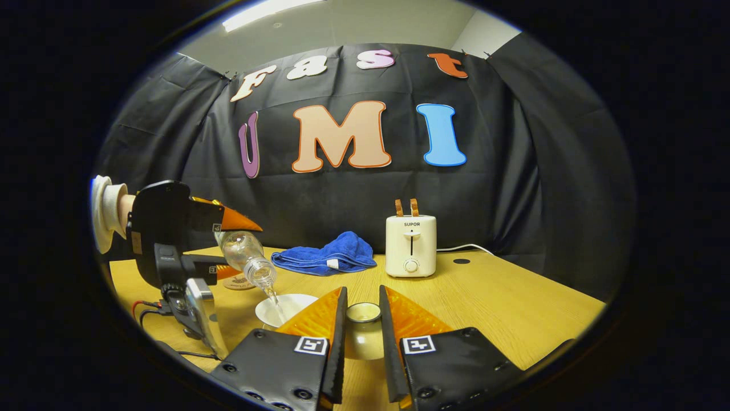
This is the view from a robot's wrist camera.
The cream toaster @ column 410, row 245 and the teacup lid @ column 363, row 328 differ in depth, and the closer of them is the teacup lid.
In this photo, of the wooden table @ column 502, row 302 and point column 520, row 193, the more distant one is point column 520, row 193.
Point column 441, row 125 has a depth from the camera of 62cm.
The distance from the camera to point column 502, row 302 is 22cm.
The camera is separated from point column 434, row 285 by 37cm.
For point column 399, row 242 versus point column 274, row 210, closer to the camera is point column 399, row 242.
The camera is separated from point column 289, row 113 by 70cm.
